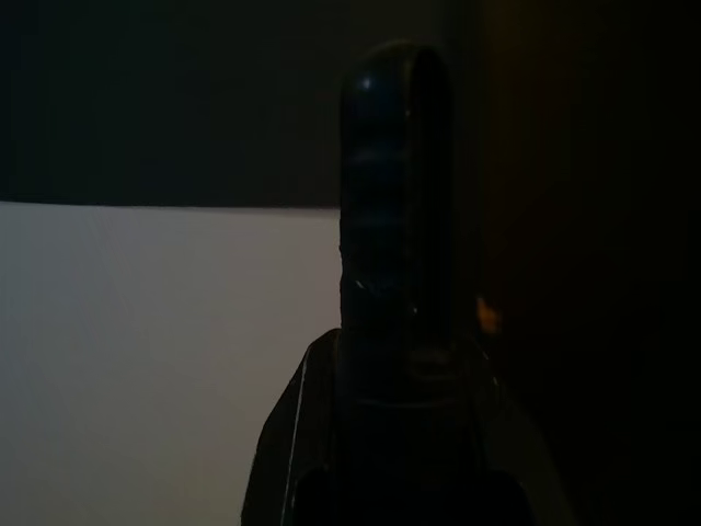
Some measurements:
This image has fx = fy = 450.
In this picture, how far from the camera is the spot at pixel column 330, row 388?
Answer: Close to 0.08m.
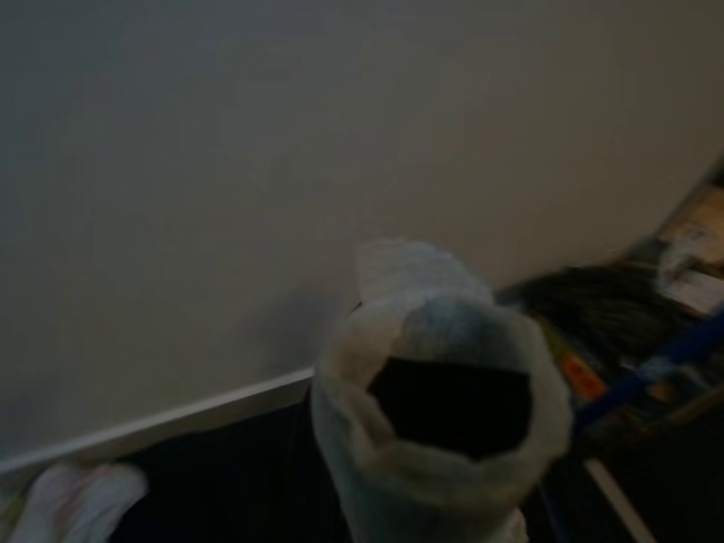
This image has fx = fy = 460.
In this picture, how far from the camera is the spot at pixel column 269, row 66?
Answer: Close to 0.36m.
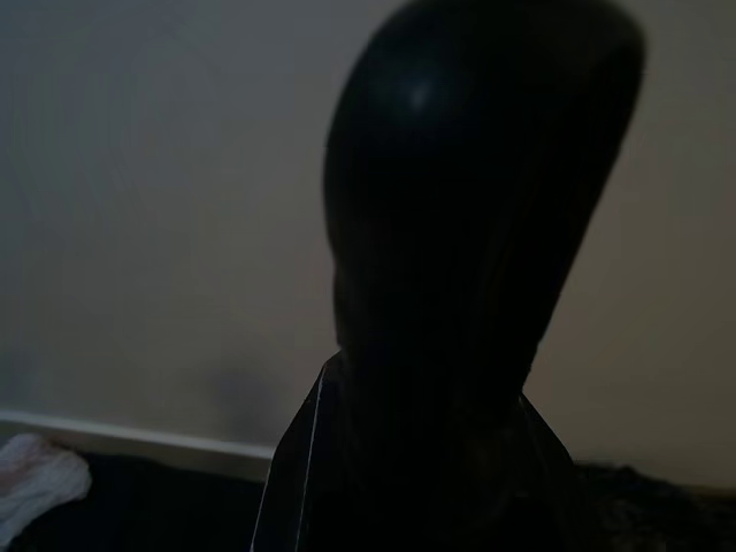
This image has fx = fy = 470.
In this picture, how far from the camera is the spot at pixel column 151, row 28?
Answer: Close to 0.33m.
